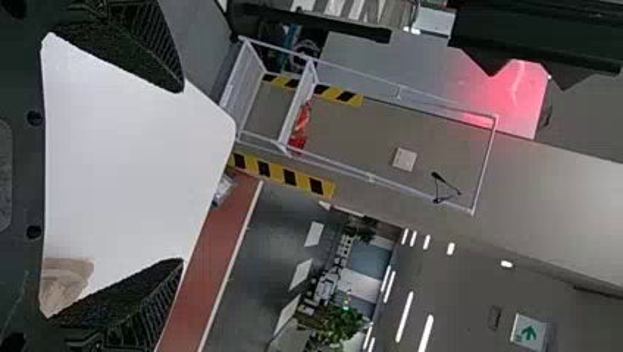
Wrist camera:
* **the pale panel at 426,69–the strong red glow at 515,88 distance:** 0.6 m
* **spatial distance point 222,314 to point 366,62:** 2.8 m
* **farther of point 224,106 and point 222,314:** point 222,314
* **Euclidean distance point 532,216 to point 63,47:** 2.2 m
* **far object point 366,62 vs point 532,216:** point 366,62
